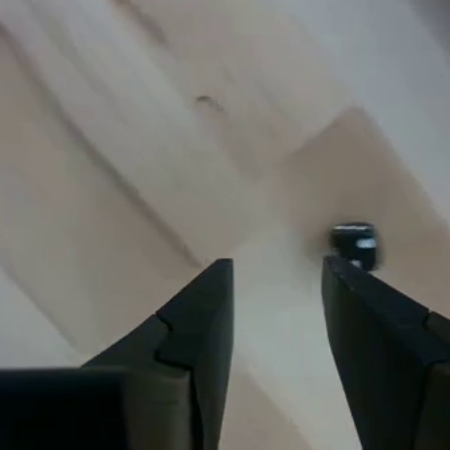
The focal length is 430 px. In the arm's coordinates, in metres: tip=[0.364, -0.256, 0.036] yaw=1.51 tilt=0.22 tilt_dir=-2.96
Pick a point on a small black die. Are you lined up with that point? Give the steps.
Small black die: at (352, 236)
Where the gripper would land: (282, 243)
Gap right in the picture ≈ 0.023 m
Gap up in the picture ≈ 0.004 m
Picture right, in the arm's axes = (cos(yaw), sin(yaw)) = (cos(1.51), sin(1.51)) = (0.061, 0.998)
Picture up, in the arm's axes = (-sin(yaw), cos(yaw)) = (-0.998, 0.061)
Move = gap right × picture right + gap up × picture up = 0.023 × (0.061, 0.998) + 0.004 × (-0.998, 0.061) = (-0.003, 0.023) m
Goal = tip + move = (0.364, -0.256) + (-0.003, 0.023) = (0.361, -0.233) m
Distance to move = √((-0.003)² + 0.023²) = 0.023 m
Lined up (within 0.02 m)? 0.023 ≥ 0.02, so no
